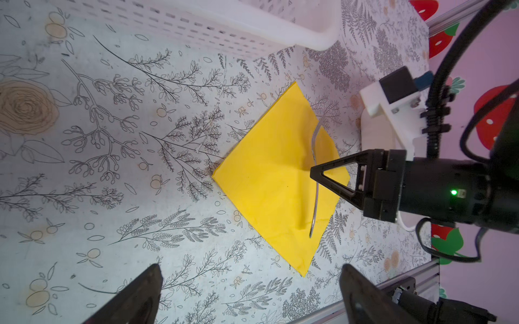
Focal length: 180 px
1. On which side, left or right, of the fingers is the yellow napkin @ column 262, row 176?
right
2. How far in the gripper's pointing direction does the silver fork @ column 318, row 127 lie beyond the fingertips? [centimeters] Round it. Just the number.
24
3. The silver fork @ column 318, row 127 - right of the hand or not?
Yes.
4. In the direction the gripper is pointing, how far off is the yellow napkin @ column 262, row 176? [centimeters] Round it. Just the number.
15
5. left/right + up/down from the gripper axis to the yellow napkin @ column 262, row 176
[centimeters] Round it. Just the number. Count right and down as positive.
2, 3
